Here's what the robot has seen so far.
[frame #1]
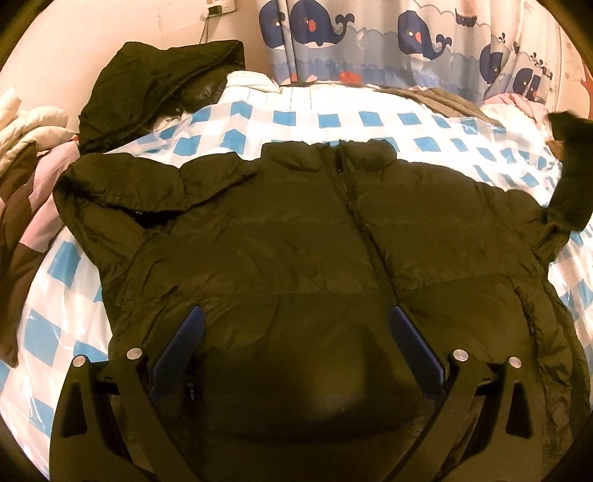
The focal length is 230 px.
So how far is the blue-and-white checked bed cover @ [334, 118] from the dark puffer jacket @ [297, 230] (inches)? roughly 16.2 in
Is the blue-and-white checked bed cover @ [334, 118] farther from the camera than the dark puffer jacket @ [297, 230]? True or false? true
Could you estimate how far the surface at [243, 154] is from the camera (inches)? roughly 16.9 in
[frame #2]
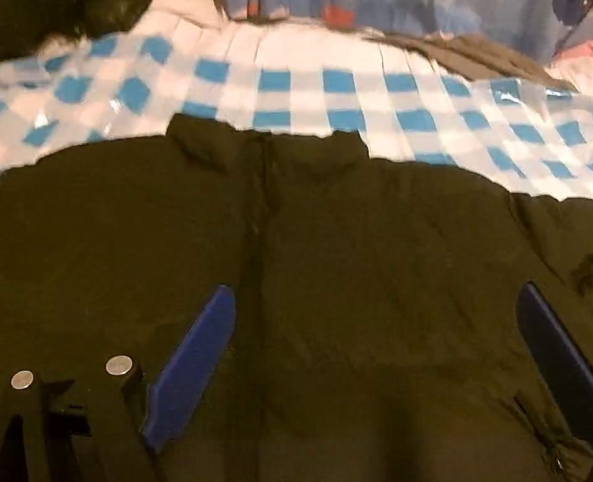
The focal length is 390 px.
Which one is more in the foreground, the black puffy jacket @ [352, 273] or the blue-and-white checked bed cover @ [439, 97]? the black puffy jacket
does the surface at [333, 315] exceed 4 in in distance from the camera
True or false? true
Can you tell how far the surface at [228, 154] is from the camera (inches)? roughly 15.8 in
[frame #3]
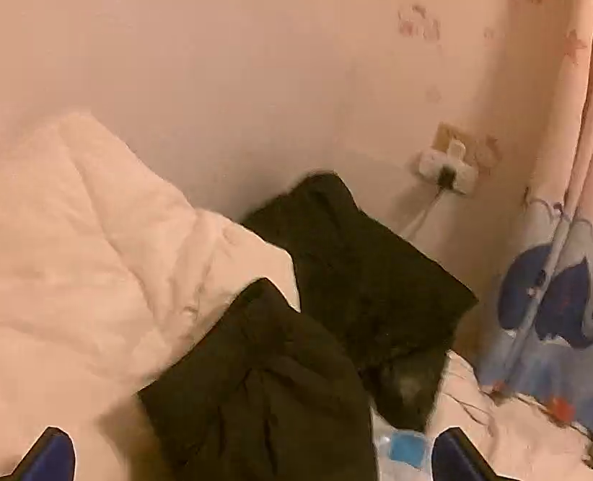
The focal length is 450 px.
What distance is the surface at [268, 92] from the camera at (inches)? roughly 26.3 in
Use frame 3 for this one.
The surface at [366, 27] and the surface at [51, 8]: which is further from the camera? the surface at [366, 27]
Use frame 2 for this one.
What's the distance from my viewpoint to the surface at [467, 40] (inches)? roughly 30.5 in
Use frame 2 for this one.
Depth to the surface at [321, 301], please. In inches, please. roughly 10.4 in
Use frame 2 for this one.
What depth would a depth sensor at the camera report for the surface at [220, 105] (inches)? roughly 21.9 in
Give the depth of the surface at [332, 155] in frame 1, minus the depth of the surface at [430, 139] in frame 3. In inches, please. -30.1 in
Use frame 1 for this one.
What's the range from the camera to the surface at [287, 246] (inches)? roughly 8.6 in
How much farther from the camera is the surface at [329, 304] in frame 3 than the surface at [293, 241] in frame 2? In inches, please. 14.6 in
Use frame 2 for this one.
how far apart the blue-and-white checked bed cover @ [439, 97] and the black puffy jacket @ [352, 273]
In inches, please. roughly 18.2 in
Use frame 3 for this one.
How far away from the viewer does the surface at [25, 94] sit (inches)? roughly 11.0 in
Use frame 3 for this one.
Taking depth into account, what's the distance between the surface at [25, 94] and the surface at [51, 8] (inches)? roughly 2.7 in
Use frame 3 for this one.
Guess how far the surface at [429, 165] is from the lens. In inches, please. roughly 43.3 in
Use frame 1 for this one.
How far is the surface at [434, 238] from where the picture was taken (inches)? roughly 8.6 in
